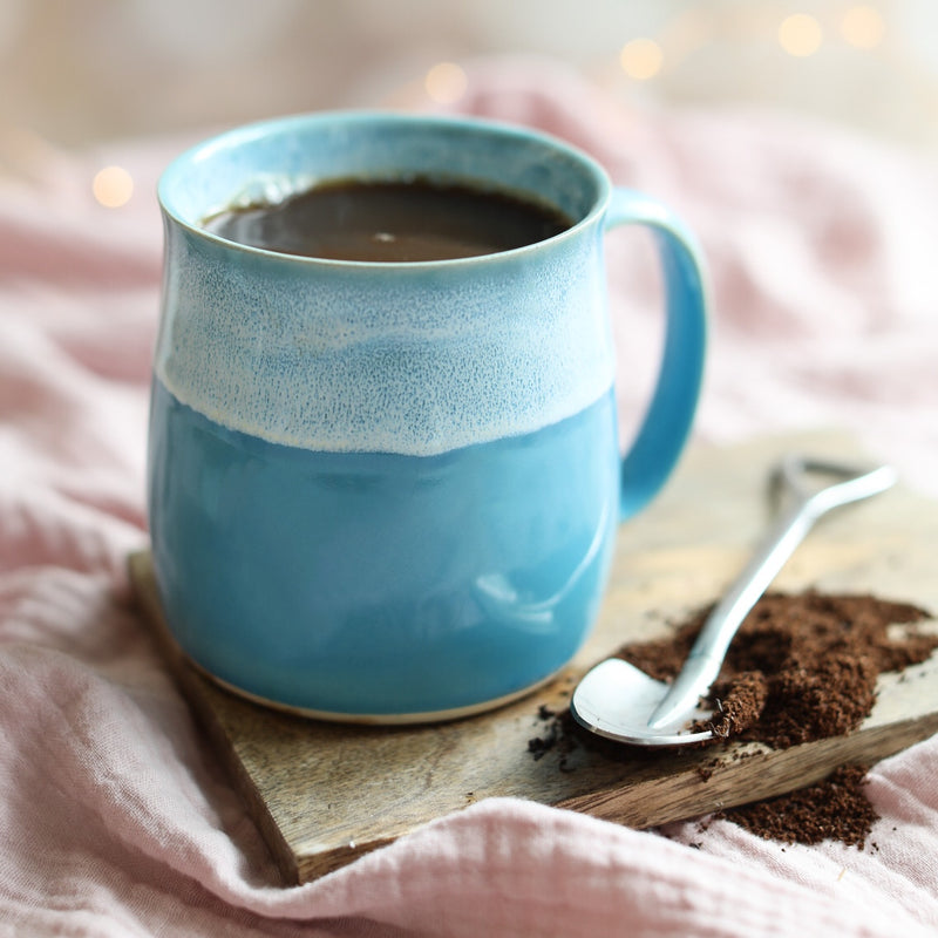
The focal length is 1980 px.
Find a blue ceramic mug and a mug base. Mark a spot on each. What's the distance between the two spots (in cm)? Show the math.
Blue ceramic mug: pixel (398, 427), depth ≈ 33.6 cm
Mug base: pixel (374, 716), depth ≈ 36.0 cm
Gap across the image ≈ 5.2 cm
Depth gap = 36.0 - 33.6 = 2.4 cm
Straight-line distance = √(gap across the image² + depth gap²) = √(5.2² + 2.4²) = 5.7 cm
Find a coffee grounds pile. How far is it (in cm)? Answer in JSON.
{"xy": [814, 811], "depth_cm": 36.1}
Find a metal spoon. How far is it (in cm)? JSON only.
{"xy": [680, 700], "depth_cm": 35.9}
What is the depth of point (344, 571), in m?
0.34
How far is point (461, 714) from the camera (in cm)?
36.5
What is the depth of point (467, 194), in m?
0.40
